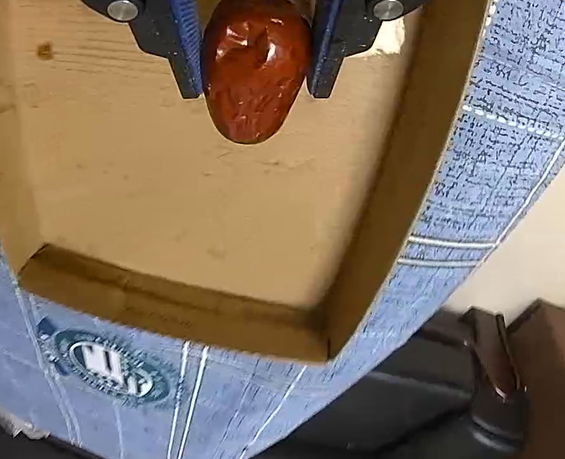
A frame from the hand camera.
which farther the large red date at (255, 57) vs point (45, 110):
point (45, 110)
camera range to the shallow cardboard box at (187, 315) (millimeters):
226
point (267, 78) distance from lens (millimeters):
103
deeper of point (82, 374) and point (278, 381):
point (82, 374)
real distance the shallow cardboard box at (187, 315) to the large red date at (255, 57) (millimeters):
167
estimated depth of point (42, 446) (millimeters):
957
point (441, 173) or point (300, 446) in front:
point (441, 173)
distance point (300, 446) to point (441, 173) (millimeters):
1278
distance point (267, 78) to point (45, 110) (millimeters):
140
